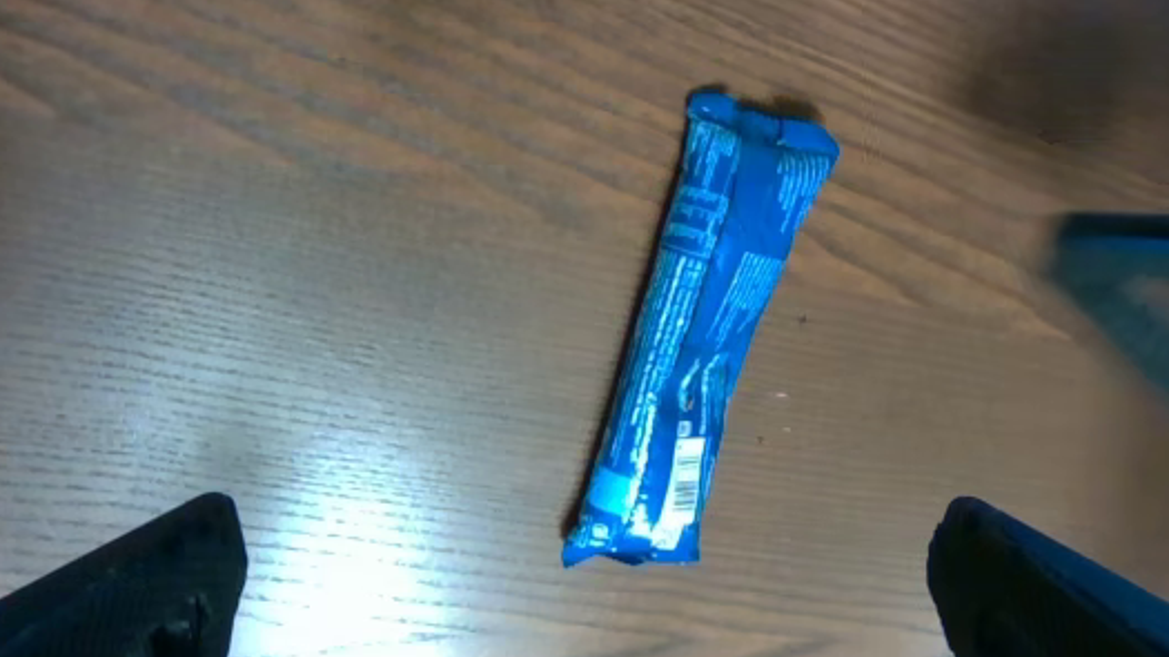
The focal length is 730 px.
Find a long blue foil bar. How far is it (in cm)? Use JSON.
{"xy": [758, 165], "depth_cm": 26.9}
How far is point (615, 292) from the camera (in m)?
0.294
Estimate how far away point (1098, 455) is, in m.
0.394
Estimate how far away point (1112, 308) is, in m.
0.215
